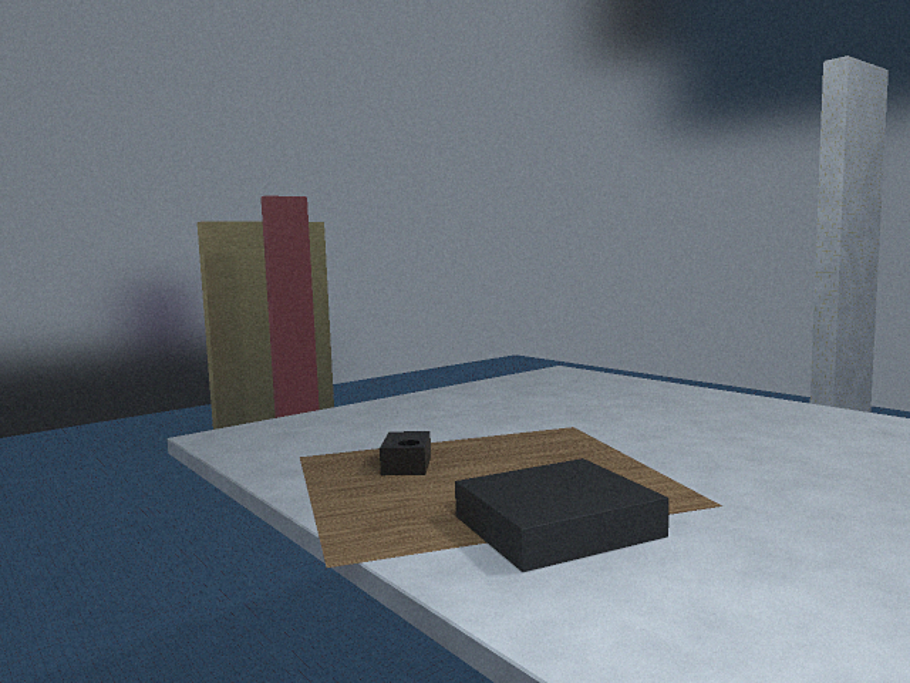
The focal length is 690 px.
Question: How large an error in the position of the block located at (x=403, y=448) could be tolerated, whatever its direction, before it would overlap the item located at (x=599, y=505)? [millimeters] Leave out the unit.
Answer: 160

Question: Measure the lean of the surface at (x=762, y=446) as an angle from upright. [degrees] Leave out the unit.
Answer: 90

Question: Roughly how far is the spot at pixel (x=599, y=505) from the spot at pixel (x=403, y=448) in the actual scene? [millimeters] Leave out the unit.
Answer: 333

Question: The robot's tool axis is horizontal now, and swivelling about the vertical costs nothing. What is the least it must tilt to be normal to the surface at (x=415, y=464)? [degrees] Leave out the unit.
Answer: 0

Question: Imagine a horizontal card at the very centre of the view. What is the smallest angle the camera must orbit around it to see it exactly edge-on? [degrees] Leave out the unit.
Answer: 8

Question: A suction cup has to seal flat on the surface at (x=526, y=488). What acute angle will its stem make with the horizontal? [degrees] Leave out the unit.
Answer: 90

